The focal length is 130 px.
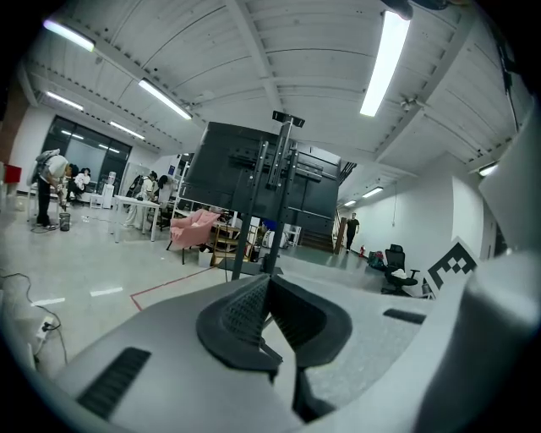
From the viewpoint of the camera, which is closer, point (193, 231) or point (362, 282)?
point (193, 231)

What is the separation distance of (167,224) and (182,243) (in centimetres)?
225.0

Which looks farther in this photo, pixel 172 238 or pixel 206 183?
pixel 172 238

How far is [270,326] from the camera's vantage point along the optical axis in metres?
1.010

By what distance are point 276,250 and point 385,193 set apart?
4910 mm

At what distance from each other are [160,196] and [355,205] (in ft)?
27.984

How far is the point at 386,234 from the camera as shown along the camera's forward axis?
3.160 m

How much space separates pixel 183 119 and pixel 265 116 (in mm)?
2178

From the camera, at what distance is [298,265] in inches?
102.37

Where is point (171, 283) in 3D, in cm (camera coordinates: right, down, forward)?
(-117.6, 81.0, 118.7)

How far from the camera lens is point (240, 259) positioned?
0.762 metres

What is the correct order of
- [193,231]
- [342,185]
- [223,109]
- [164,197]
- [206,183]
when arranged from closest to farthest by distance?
[206,183], [193,231], [223,109], [342,185], [164,197]

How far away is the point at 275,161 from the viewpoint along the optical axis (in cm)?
83.3

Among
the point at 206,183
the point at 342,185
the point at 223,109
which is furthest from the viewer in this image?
the point at 342,185

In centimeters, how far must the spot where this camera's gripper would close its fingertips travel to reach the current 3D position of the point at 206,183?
91.3

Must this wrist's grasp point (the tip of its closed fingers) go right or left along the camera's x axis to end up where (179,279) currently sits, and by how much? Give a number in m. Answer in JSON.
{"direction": "left", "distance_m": 1.163}

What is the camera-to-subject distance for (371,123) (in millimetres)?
1561

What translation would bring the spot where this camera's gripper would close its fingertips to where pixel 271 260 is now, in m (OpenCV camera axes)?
(0.000, 0.233, 0.672)

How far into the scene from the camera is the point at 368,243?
13.261ft

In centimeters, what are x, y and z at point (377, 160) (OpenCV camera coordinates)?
(234.5, -121.5, 219.6)

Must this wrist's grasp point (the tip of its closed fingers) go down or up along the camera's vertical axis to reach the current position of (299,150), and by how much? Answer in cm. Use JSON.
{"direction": "up", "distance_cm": 59.4}

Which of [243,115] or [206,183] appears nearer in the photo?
[206,183]

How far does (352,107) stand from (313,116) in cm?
71.1

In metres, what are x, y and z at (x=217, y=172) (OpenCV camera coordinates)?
(-0.382, -0.316, 0.864)

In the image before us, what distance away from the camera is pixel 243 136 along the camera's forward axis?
0.920 metres

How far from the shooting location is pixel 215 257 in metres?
1.993

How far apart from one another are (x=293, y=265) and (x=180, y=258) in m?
2.205
